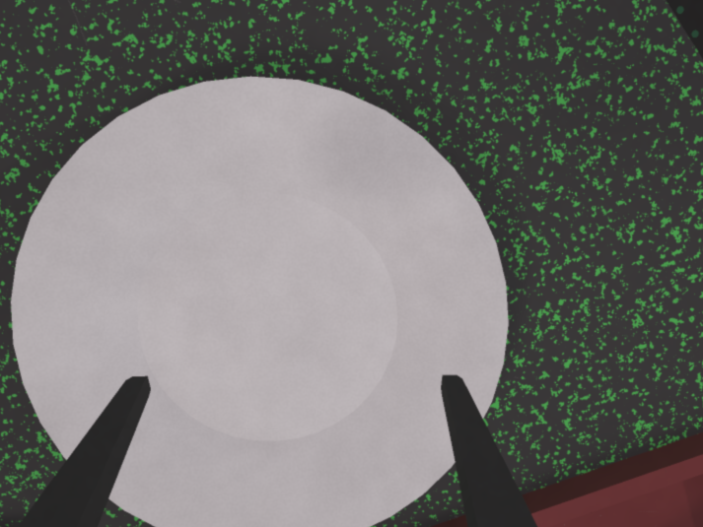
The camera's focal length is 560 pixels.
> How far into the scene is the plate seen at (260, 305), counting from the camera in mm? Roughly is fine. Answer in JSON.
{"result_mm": 179}
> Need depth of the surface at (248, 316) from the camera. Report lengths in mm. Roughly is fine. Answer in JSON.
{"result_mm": 179}
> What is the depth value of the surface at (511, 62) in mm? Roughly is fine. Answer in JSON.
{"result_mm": 172}
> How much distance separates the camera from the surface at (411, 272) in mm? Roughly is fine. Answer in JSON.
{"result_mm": 176}
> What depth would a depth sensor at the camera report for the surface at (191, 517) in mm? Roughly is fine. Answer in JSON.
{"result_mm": 181}
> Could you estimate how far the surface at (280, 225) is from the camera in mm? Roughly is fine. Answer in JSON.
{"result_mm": 174}
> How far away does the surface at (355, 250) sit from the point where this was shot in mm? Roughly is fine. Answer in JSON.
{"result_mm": 177}
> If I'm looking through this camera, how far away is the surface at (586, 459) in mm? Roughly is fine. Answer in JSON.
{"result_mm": 200}
